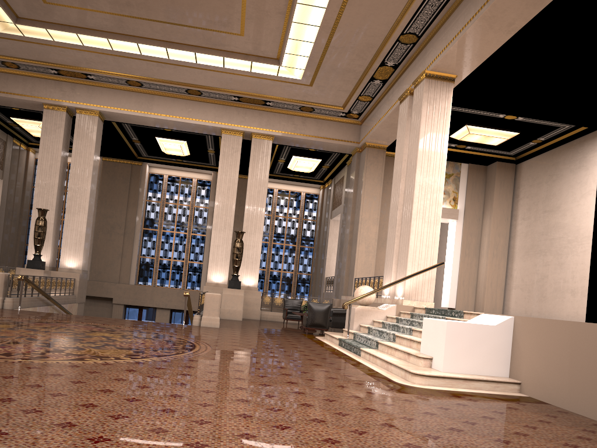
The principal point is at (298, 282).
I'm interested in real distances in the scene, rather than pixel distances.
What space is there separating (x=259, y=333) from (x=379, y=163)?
857 centimetres

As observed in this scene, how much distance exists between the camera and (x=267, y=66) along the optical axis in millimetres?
14552

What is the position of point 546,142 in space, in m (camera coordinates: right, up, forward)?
(7.78, 4.42, 16.10)

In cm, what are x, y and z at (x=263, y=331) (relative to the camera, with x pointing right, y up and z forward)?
(-87, -118, 1262)

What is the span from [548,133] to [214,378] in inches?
557

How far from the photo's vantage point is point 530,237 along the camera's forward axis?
17.0 m

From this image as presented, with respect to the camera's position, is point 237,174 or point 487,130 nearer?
point 487,130

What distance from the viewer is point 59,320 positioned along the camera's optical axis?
1009 centimetres

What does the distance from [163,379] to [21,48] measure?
46.8 feet

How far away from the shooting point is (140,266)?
2423 centimetres

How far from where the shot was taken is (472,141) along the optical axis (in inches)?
635

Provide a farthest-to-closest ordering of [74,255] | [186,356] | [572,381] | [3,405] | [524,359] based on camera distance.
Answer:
[74,255] > [186,356] > [524,359] > [572,381] > [3,405]

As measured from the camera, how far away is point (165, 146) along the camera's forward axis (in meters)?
20.3

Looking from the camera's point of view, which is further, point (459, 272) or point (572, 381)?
point (459, 272)

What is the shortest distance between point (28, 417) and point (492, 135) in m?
15.3

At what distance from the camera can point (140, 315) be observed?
2371cm

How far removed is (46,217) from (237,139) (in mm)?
6763

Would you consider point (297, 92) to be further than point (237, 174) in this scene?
No

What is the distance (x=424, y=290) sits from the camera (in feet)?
38.4

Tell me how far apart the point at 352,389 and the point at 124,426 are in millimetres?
2790

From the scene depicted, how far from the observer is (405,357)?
7613mm

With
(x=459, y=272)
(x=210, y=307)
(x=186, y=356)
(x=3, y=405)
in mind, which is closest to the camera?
(x=3, y=405)

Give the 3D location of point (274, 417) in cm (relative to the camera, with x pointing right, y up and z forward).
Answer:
(-19, -103, 396)
